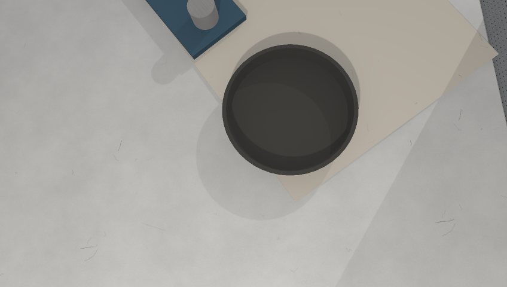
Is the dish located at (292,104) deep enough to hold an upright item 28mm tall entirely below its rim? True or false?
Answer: false
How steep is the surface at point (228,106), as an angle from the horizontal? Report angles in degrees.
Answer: 80°
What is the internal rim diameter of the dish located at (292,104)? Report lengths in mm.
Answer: 115mm
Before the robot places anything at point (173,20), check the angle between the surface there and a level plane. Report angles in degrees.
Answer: 0°
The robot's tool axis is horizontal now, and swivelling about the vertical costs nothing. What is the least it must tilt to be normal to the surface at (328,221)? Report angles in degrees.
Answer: 90°
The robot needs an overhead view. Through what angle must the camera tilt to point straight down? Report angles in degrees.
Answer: 11°
